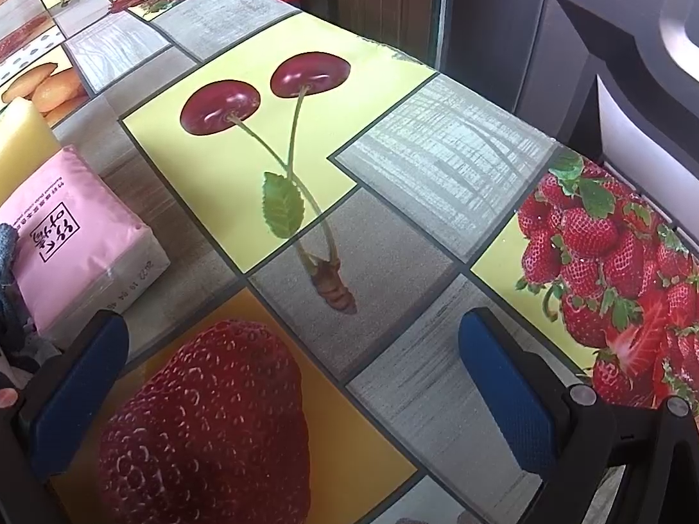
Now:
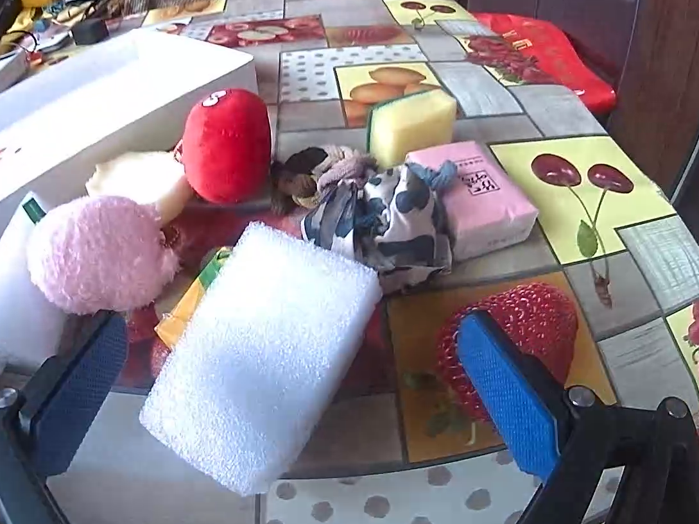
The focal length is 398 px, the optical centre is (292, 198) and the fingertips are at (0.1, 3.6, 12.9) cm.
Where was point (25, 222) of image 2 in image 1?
out of view
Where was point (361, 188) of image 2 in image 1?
out of view
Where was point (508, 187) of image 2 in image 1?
[93, 216]
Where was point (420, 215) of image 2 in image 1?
out of view
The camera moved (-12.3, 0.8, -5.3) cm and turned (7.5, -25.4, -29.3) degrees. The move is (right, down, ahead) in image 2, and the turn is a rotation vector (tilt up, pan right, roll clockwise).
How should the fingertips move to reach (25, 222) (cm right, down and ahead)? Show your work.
In image 1: out of view, so can't triangulate
Estimated depth ≈ 17.3 cm
Right of the camera ≈ -13.9 cm
Down from the camera ≈ 1.3 cm
From the fingertips = (right, down, depth) − fingertips = (-13.9, 1.3, 17.3) − (0.1, 3.6, 12.9) = (-14.0, -2.3, 4.4) cm
Between the fingers? no
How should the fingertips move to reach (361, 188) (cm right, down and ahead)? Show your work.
In image 1: out of view, so can't triangulate
Estimated depth ≈ 17.3 cm
Right of the camera = (x − centre x) × depth / focal length = (361 − 292) × 17.3 / 398 = 3.0 cm
Down from the camera = (y − centre y) × depth / focal length = (188 − 198) × 17.3 / 398 = -0.4 cm
From the fingertips = (right, down, depth) − fingertips = (3.0, -0.4, 17.3) − (0.1, 3.6, 12.9) = (2.9, -4.0, 4.4) cm
Between the fingers? no
